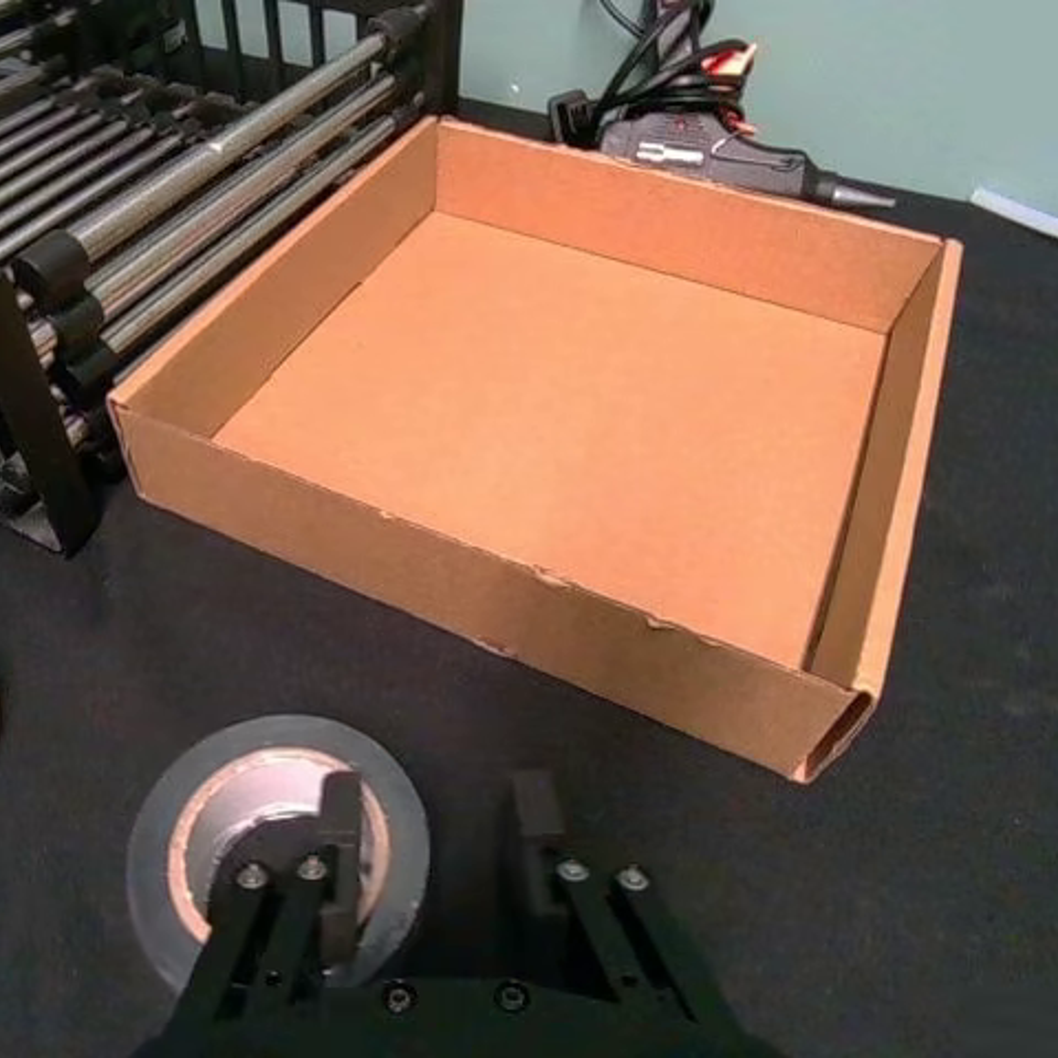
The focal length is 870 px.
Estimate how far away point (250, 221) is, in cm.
28.0
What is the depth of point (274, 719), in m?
0.200
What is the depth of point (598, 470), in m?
0.273
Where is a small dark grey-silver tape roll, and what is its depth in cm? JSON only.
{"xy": [162, 862], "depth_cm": 18.1}
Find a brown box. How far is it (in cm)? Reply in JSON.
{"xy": [519, 607], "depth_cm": 21.0}
